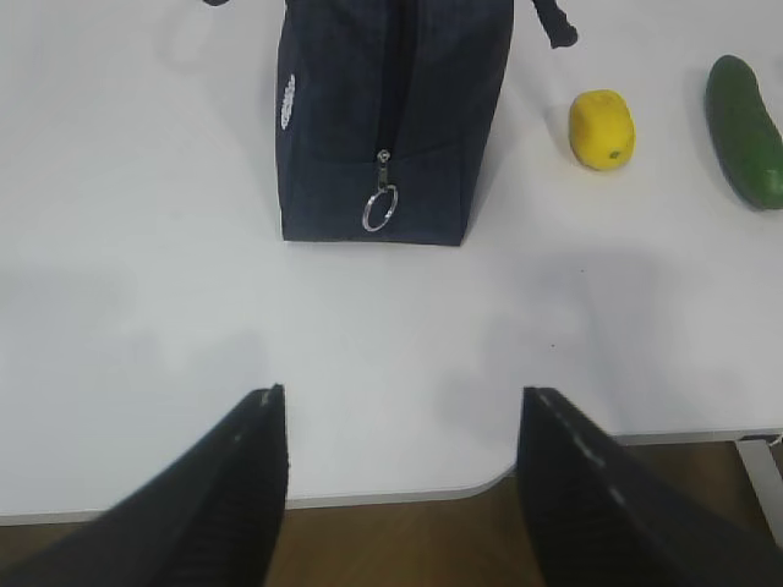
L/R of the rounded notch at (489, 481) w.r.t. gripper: Right
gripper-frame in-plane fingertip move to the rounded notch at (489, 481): Right by 52 millimetres and down by 160 millimetres
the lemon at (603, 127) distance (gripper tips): 405 millimetres
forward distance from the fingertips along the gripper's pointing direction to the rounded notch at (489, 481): 177 millimetres
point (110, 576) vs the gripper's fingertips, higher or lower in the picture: Lower
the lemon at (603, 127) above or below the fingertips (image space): Above
